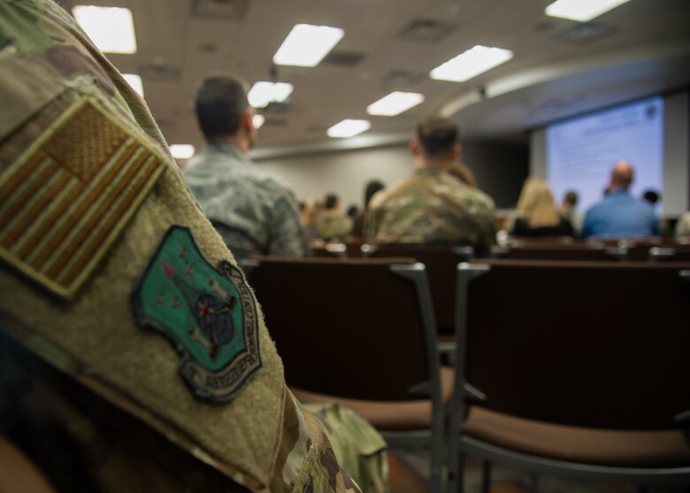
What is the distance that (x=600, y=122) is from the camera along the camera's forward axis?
9.54 m

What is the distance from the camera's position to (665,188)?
835cm

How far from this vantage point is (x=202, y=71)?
749cm

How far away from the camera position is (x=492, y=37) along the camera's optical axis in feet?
21.0

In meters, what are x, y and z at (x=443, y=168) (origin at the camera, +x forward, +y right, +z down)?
(2.47, 0.48, -0.38)

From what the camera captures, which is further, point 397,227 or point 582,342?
point 397,227

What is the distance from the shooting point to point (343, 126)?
11609 millimetres

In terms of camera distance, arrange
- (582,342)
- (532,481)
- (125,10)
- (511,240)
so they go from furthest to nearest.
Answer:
(125,10) > (511,240) > (532,481) > (582,342)

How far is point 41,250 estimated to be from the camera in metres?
0.23

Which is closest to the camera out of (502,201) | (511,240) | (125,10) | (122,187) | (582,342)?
(122,187)

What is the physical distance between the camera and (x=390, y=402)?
3.84 feet

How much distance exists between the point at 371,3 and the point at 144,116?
567cm

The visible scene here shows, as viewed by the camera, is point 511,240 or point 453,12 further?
point 453,12

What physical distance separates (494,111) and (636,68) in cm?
276

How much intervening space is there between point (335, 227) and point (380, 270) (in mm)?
5334

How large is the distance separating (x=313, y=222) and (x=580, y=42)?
442 cm

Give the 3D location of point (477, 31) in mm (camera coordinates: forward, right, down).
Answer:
(6145, 1590, -2584)

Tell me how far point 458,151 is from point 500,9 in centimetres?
378

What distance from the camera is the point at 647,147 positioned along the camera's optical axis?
8664 mm

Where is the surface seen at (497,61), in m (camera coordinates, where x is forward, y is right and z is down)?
(7.43, 2.22, -2.69)

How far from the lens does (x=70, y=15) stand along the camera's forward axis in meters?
0.34

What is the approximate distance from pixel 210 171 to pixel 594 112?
976 centimetres

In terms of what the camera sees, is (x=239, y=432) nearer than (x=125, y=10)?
Yes
